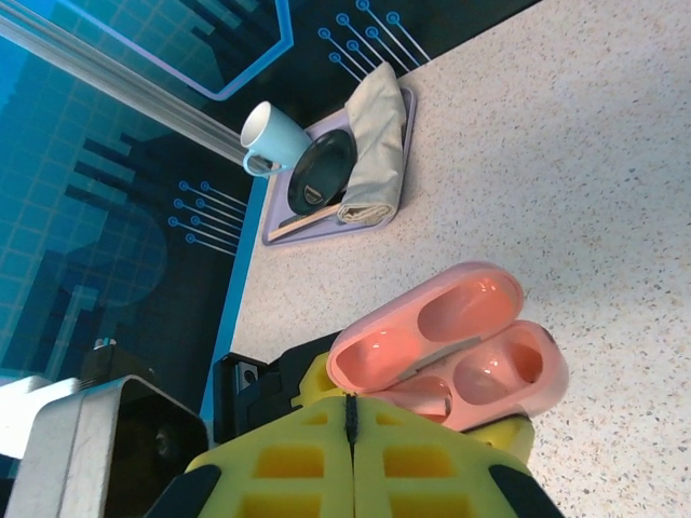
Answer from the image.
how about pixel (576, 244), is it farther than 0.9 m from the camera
no
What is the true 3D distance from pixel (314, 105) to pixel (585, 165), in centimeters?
48.1 cm
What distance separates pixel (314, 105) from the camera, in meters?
0.736 m
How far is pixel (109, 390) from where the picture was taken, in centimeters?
9.6 cm
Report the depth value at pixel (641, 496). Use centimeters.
28.5 cm
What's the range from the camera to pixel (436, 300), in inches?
4.6 in
